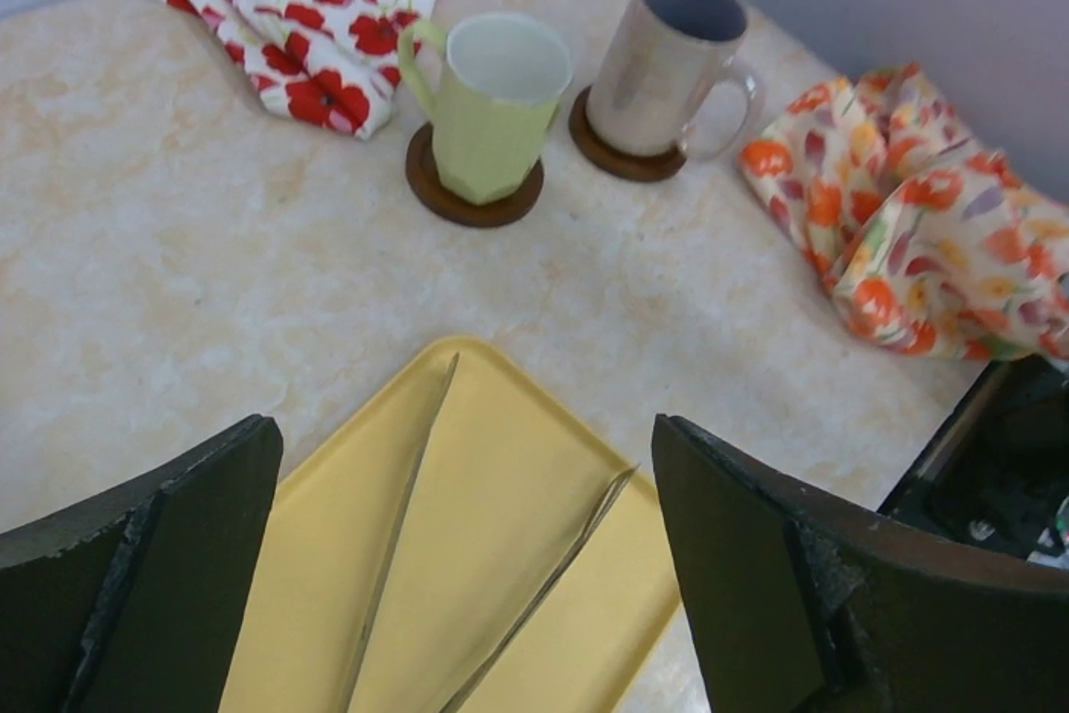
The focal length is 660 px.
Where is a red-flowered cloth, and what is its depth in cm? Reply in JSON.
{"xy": [938, 247], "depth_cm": 48.1}
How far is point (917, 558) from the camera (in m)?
0.072
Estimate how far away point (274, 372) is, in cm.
42.0
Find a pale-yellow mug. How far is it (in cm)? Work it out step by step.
Pixel: (491, 107)
Endpoints: (431, 120), (571, 69)
Size in pixels = sqrt((571 - 431)**2 + (120 - 69)**2) = 149 px
True size ~ 9.7 cm
Distance from the camera = focal length * true size / size in pixels = 660 * 9.7 / 149 = 43.0 cm
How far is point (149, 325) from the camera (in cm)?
42.0
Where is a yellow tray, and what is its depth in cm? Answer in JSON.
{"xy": [521, 468], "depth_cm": 41.7}
